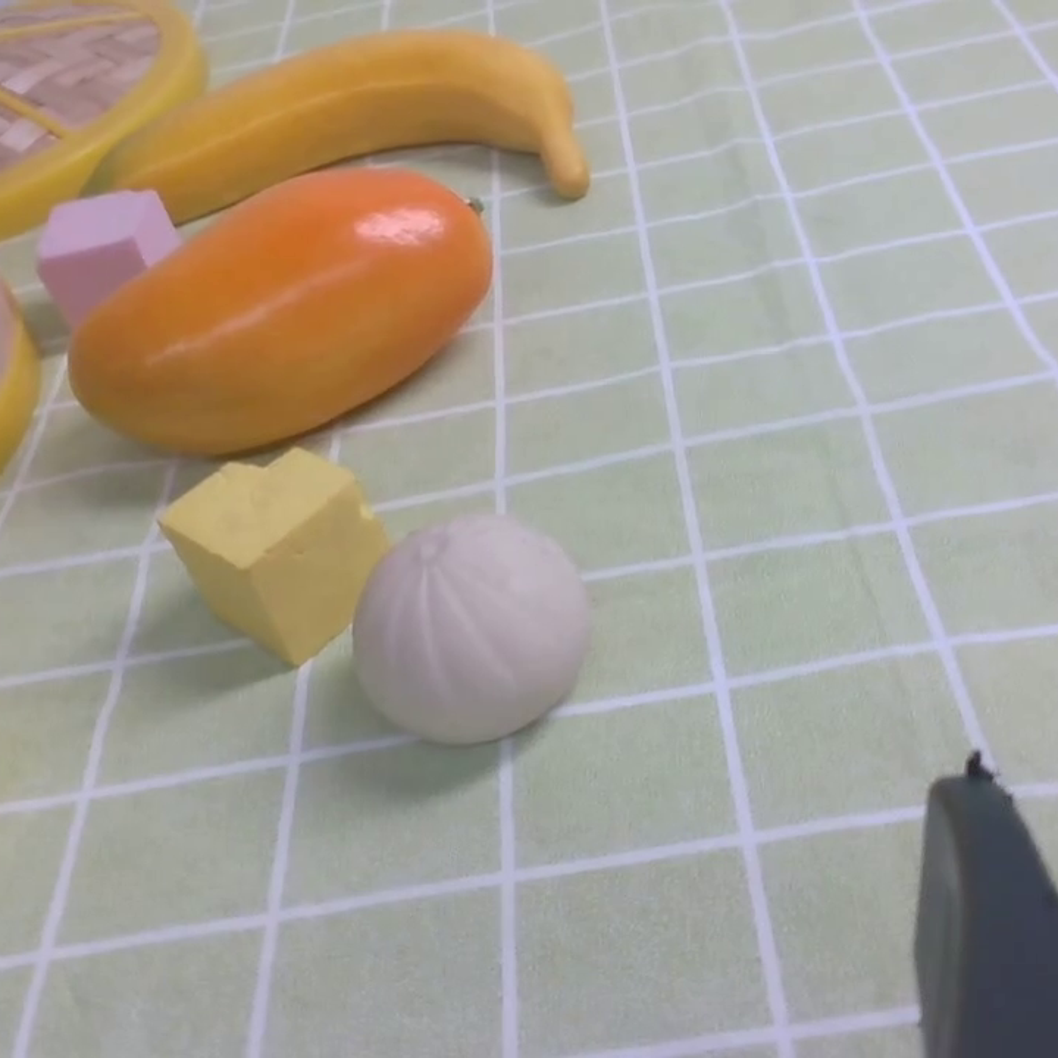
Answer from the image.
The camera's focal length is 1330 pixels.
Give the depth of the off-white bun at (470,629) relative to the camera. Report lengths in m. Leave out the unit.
0.27

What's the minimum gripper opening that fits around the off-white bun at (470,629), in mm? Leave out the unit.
49

